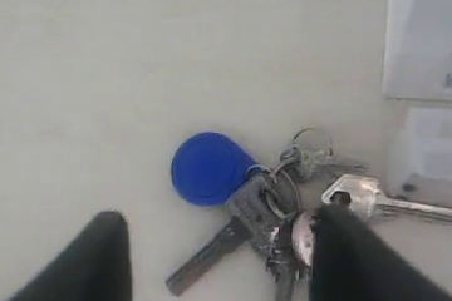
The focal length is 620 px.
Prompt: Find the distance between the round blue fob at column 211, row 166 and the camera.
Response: 255 millimeters

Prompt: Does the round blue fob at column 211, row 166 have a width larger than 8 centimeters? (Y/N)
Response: N

